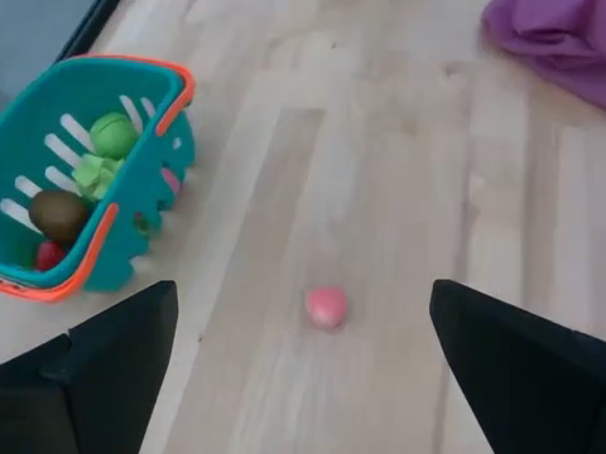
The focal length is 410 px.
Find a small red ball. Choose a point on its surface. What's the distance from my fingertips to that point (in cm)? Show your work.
Where the fingertips would meet: pixel (308, 302), depth ~ 11.0 cm
Small red ball: pixel (327, 309), depth ~ 31.1 cm
Forward = object depth - fingertip depth = 31.1 - 11.0 = 20.1 cm
Right of the fingertips ~ 3.3 cm
Down from the fingertips ~ 4.1 cm
Straight-line distance = sqrt(forward**2 + right**2 + down**2) = sqrt(20.1**2 + 3.3**2 + 4.1**2) = 20.8 cm
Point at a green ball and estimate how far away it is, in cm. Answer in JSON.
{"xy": [114, 136], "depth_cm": 41.5}
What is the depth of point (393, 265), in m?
0.338
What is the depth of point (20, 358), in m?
0.066
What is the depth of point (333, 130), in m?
0.410
